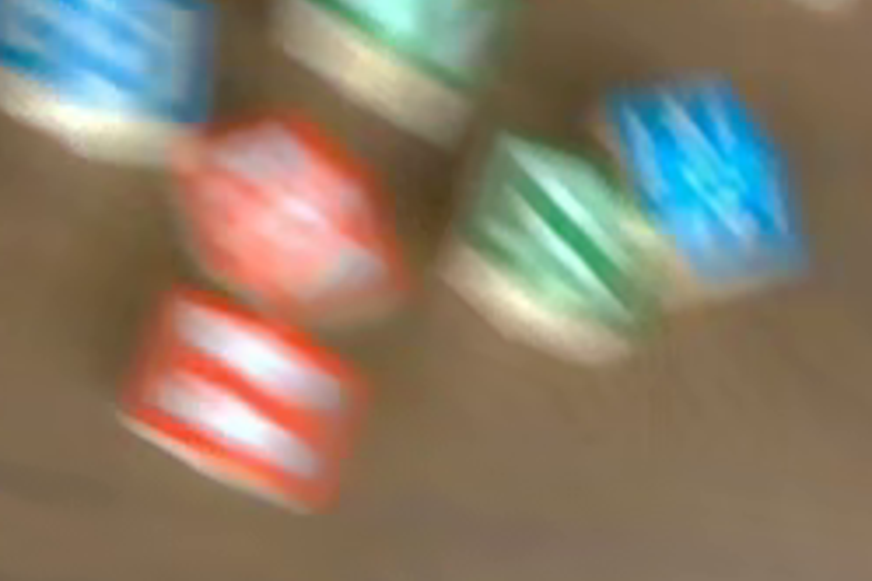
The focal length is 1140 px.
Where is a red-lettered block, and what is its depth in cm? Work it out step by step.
Position in the image: (292, 239)
Edge pixels: (249, 121), (321, 319)
Size in pixels = √((321 − 249)² + (319 − 121)²) = 211 px
Physical size ≈ 4.7 cm
Distance from the camera = focal length × physical size ÷ size in pixels = 1140 × 4.7 ÷ 211 = 25.4 cm
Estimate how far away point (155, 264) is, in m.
0.265
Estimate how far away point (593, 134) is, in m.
0.291
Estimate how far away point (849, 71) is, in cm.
30.8
